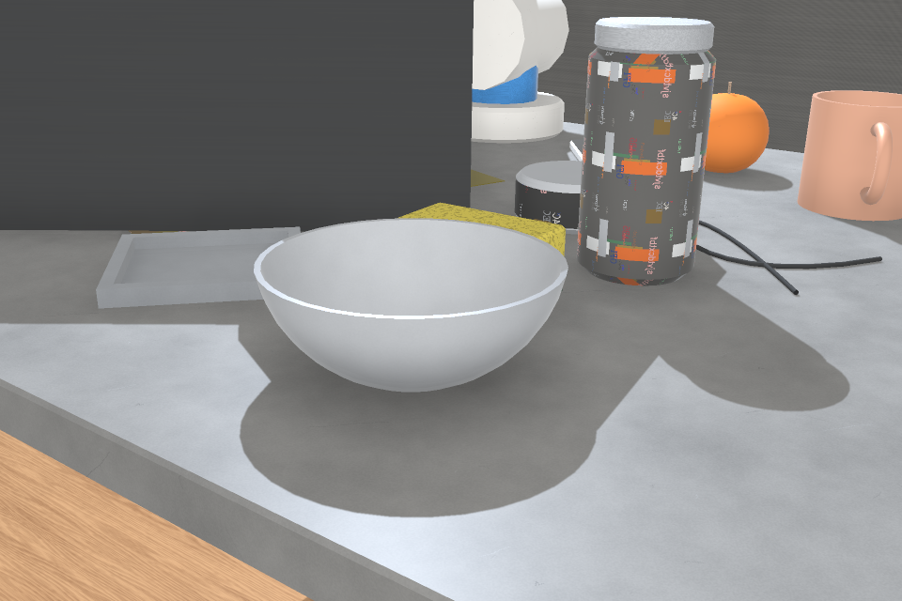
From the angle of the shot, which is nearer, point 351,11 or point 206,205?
point 351,11

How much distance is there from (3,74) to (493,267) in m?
0.36

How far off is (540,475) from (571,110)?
0.97m

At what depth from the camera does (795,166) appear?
0.86 metres

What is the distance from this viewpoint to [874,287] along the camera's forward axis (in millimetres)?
559

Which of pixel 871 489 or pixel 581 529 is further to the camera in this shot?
pixel 871 489

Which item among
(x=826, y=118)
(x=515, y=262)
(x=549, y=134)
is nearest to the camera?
(x=515, y=262)

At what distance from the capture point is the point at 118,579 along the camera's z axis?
1.37 metres

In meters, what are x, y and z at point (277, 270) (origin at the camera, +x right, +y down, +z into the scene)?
(-0.083, -0.014, 0.450)

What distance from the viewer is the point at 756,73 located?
1.11m

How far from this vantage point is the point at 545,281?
451 mm

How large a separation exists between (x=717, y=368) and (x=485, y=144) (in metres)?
0.54

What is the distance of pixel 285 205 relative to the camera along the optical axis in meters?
0.65

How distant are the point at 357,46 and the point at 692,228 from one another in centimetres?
24.3

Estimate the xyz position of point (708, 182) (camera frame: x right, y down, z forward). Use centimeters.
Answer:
(21.9, -10.0, 80.2)

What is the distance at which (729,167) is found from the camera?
81.3cm

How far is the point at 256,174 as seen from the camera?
2.094ft
